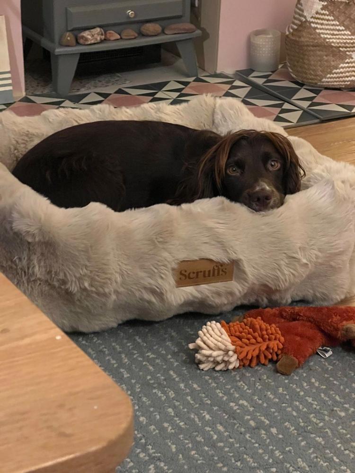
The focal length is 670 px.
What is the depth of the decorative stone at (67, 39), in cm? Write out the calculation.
Edges: (60, 41), (76, 41)
Physical size ≈ 7.7 cm
Apparent size = 76 - 60 = 16 px
Depth = focal length * physical size / apparent size = 670 * 7.7 / 16 = 322.4 cm
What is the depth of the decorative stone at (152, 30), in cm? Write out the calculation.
Edges: (140, 29), (162, 29)
Physical size ≈ 11.1 cm
Apparent size = 162 - 140 = 22 px
Depth = focal length * physical size / apparent size = 670 * 11.1 / 22 = 338.0 cm
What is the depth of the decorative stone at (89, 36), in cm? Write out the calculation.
Edges: (76, 40), (104, 33)
Physical size ≈ 13.7 cm
Apparent size = sqrt((104 - 76)^2 + (40 - 33)^2) = 29 px
Depth = focal length * physical size / apparent size = 670 * 13.7 / 29 = 316.5 cm
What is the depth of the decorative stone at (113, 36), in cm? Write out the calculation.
Edges: (104, 35), (120, 35)
Physical size ≈ 7.6 cm
Apparent size = 120 - 104 = 16 px
Depth = focal length * physical size / apparent size = 670 * 7.6 / 16 = 318.2 cm
